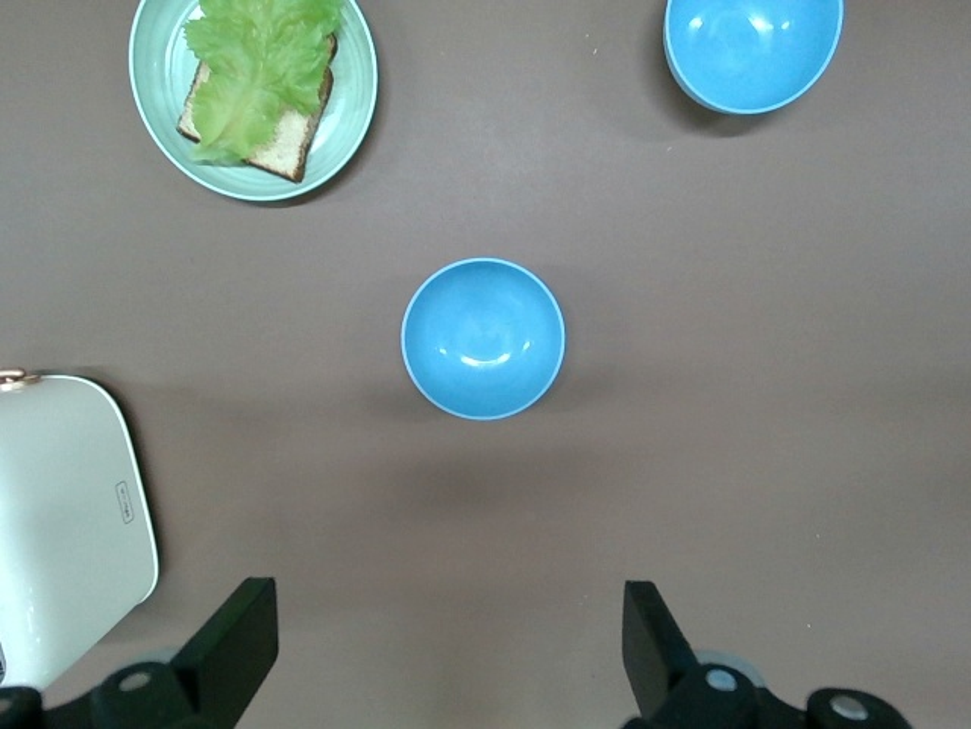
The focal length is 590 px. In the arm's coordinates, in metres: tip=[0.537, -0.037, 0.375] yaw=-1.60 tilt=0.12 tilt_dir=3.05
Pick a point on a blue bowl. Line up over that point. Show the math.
Blue bowl: pixel (483, 333)
Going straight down, the gripper lands at: (481, 353)
Gap right in the image ≈ 0.001 m
Gap up in the image ≈ 0.018 m
Image right, in the arm's axes = (cos(yaw), sin(yaw)) = (cos(-1.60), sin(-1.60)) = (-0.029, -1.000)
Image up, in the arm's axes = (-sin(yaw), cos(yaw)) = (1.000, -0.029)
Move = gap right * image right + gap up * image up = 0.001 * (-0.029, -1.000) + 0.018 * (1.000, -0.029) = (0.018, -0.002) m
Goal = tip + move = (0.537, -0.037) + (0.018, -0.002) = (0.555, -0.039) m
Distance to move = sqrt(0.018^2 + (-0.002)^2) = 0.018 m
Lined up before the move (within 0.02 m)? 0.018 < 0.02, so yes
